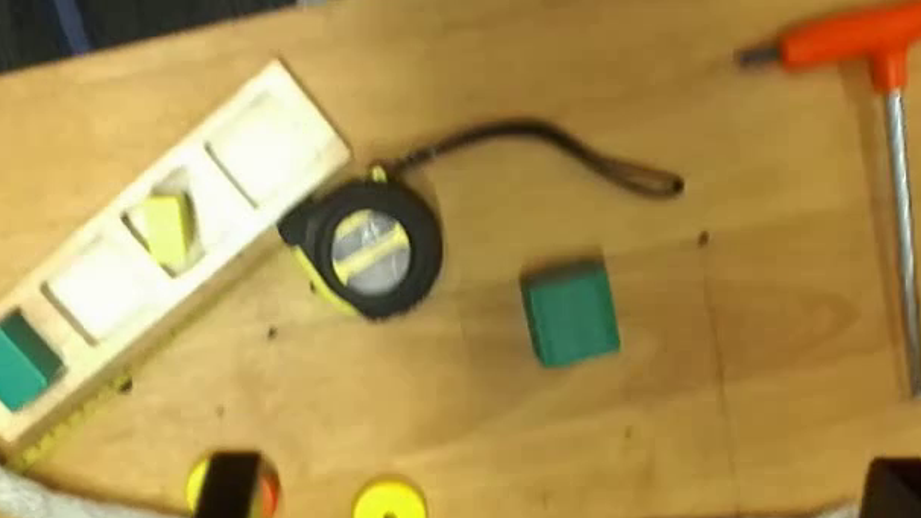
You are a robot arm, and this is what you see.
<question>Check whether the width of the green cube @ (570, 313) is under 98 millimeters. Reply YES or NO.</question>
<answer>YES</answer>
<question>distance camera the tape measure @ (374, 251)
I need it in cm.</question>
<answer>50.2 centimeters</answer>
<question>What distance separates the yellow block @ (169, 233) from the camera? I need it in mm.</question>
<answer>508 millimeters</answer>
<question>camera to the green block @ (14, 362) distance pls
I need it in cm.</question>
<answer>51.2 centimeters</answer>
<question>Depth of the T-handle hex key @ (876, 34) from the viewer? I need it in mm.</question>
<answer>500 millimeters</answer>
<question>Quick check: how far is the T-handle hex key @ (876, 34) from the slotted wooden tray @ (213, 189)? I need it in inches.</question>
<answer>12.1 inches</answer>
